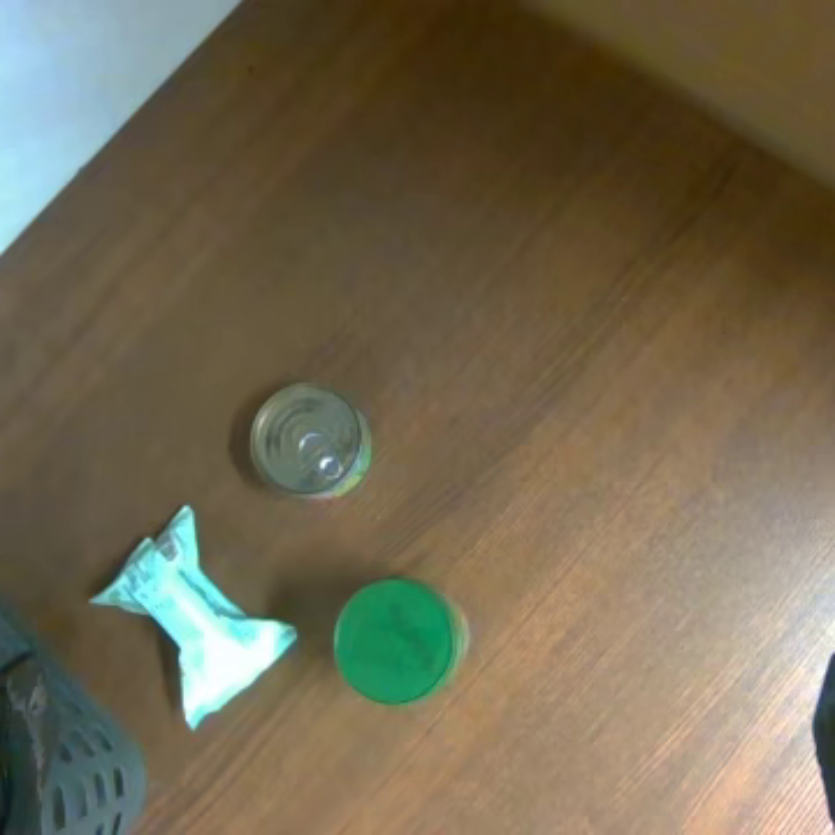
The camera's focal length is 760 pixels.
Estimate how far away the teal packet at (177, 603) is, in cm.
50.2
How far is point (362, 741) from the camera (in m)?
0.473
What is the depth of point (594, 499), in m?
0.490
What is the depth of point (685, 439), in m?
0.492
